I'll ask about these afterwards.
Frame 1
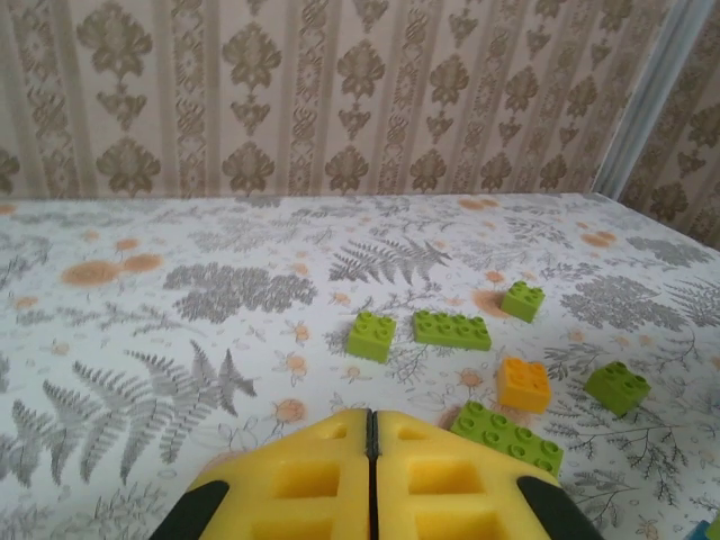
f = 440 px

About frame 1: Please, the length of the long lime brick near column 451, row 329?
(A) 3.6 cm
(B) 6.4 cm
B

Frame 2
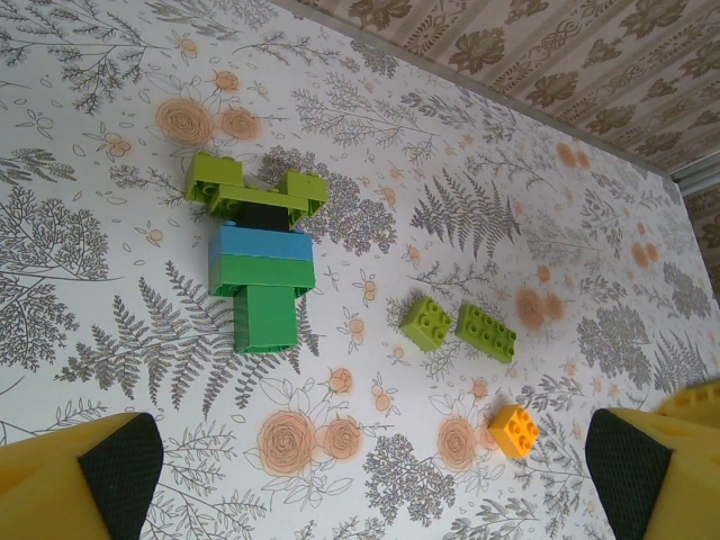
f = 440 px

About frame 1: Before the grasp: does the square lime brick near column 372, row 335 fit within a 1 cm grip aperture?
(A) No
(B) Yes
A

